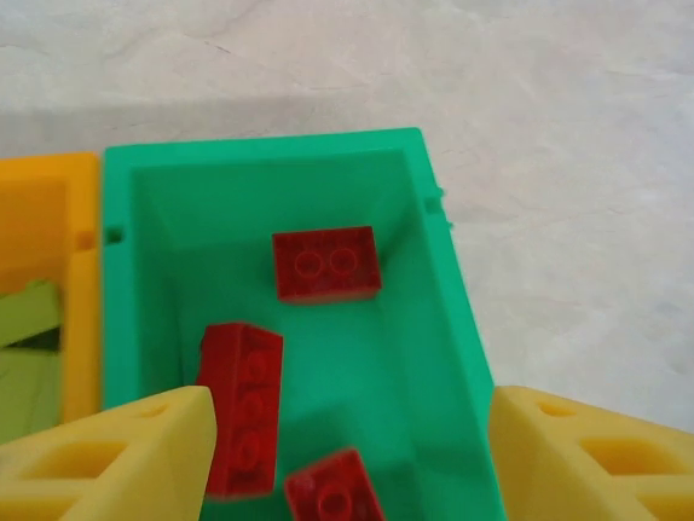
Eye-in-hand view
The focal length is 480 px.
Left/right direction to push the orange container at (28, 200) to the square brick at (327, 262): right.
the on-screen vertical direction for getting the green container at (259, 152) to the square brick at (327, 262) is down
Carrying the green container at (259, 152) to the orange container at (28, 200) means a horizontal move to the left in the frame.
